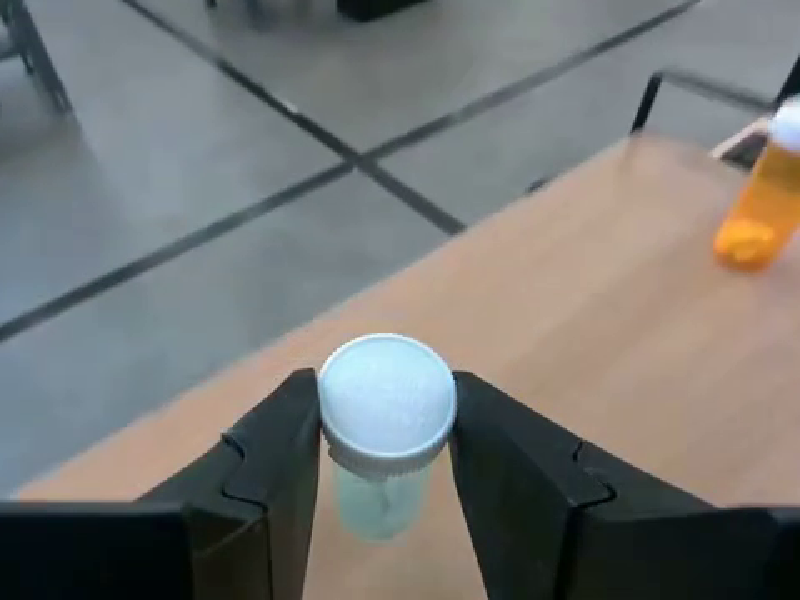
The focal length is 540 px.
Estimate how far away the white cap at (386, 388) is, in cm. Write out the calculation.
Physical size: about 2.7 cm
Opposite edges: (380, 333), (397, 474)
Apparent size = sqrt((397 - 380)^2 + (474 - 333)^2) = 142 px
Distance from the camera = focal length * physical size / apparent size = 540 * 2.7 / 142 = 10.3 cm
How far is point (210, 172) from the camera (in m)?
2.052
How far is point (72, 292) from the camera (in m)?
1.665
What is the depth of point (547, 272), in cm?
22.5
